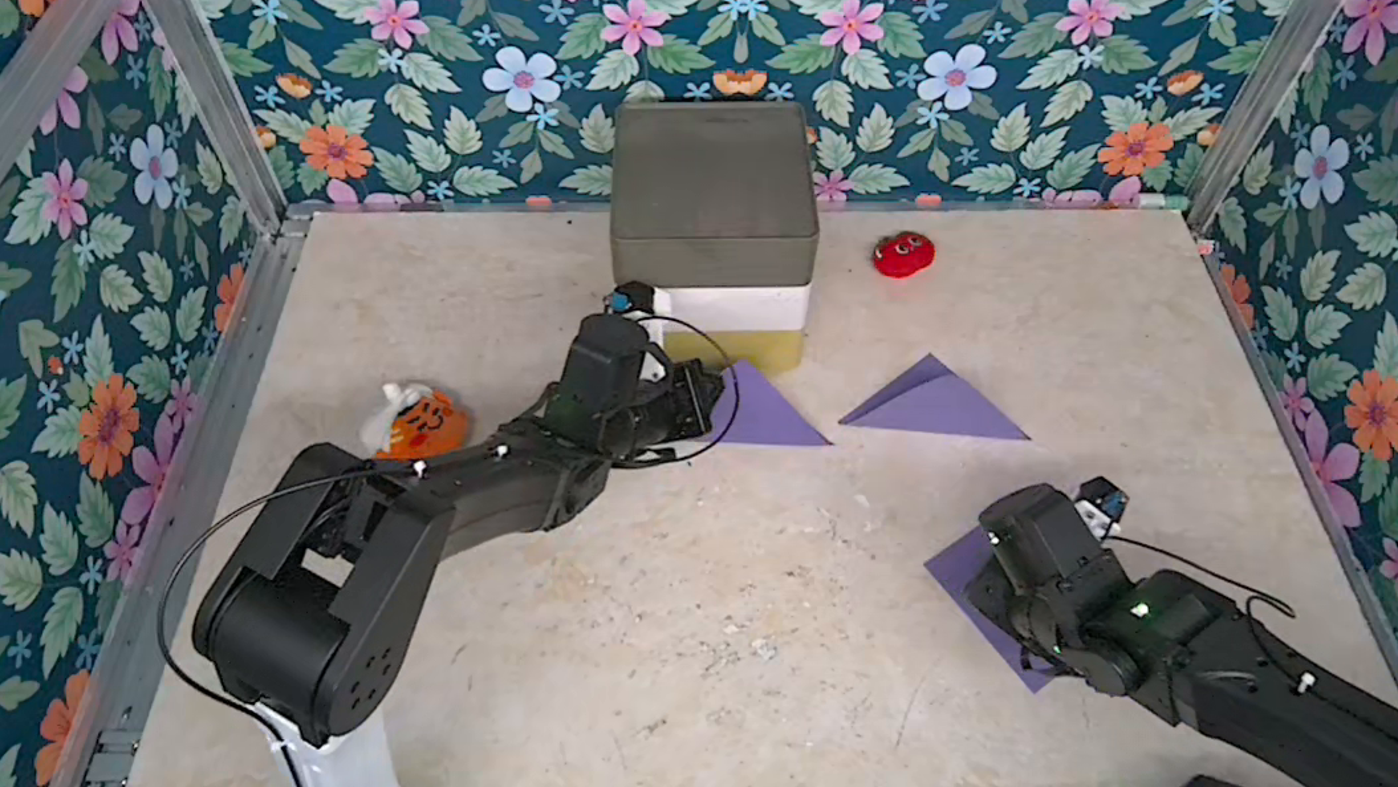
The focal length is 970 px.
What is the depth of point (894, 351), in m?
1.092
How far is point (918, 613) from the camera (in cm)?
90.6
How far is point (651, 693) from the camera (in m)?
0.860
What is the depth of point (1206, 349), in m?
1.102
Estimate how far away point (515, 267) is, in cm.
117.6
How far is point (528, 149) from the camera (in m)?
1.197
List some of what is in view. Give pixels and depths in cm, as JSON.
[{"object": "small red toy", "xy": [907, 254], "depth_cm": 114.1}]
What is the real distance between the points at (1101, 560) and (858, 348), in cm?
45.8
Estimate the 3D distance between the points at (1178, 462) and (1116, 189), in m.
0.403
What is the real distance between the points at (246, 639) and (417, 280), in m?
0.703
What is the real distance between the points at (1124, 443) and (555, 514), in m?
0.638
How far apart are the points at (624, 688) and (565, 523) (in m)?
0.219
